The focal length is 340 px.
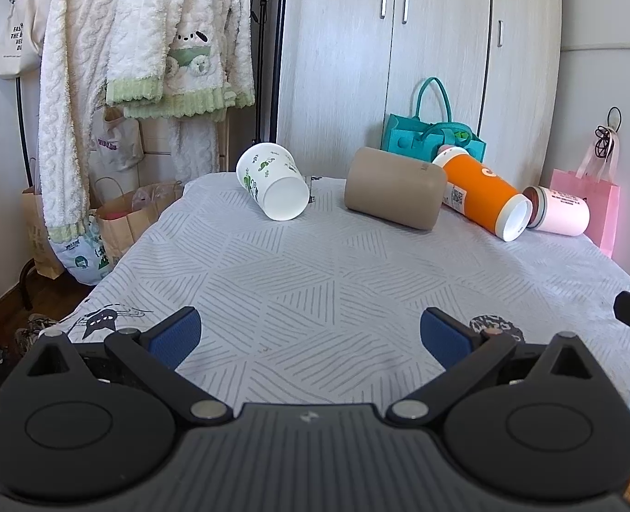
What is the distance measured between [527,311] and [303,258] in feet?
0.682

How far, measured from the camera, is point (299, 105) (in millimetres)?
1001

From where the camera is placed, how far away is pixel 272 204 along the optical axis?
0.356 meters

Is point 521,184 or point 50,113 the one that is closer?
point 50,113

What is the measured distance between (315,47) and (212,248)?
34.55 inches

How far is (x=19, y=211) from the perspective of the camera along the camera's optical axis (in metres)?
0.978

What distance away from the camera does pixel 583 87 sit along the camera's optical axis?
2.751ft

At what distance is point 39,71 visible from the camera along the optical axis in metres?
0.816

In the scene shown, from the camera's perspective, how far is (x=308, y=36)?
89.1 cm

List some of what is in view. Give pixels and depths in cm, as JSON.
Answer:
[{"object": "pink cup", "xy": [560, 211], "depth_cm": 39.4}, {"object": "tan cup", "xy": [395, 188], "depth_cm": 35.7}, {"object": "cloth-covered table", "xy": [303, 277], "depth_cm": 27.8}, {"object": "orange cup", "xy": [482, 195], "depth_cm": 38.5}]

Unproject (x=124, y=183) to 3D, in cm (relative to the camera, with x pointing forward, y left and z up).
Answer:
(121.9, 77.3, 28.3)

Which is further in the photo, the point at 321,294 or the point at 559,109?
the point at 559,109

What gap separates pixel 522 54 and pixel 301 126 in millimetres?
862

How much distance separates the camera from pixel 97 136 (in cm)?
103.9

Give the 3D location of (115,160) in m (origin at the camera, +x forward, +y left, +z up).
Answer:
(1.124, 0.768, 0.355)

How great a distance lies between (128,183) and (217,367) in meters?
1.304

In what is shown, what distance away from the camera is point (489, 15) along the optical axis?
2.768 feet

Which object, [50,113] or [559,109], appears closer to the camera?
[50,113]
